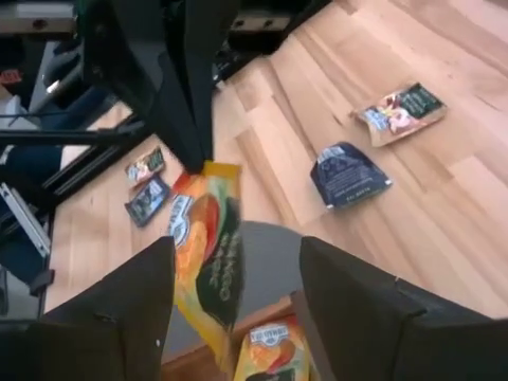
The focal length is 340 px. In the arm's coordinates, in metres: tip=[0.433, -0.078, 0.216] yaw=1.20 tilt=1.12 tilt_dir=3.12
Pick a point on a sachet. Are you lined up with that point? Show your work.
Sachet: at (206, 238)
Where the gripper would land if it went straight down: (392, 367)
Gap right in the picture ≈ -0.017 m
Gap up in the picture ≈ 0.013 m
Picture right, in the arm's axes = (cos(yaw), sin(yaw)) = (cos(1.20), sin(1.20)) = (0.362, 0.932)
Picture up, in the arm's axes = (-sin(yaw), cos(yaw)) = (-0.932, 0.362)
Move = gap right · picture right + gap up · picture up = -0.017 · (0.362, 0.932) + 0.013 · (-0.932, 0.362) = (-0.018, -0.011) m
Target = tip + move = (0.433, -0.078) + (-0.018, -0.011) = (0.415, -0.089) m
Length of the move = √((-0.018)² + (-0.011)²) = 0.021 m
Lined up (within 0.02 m)? 0.021 ≥ 0.02, so no
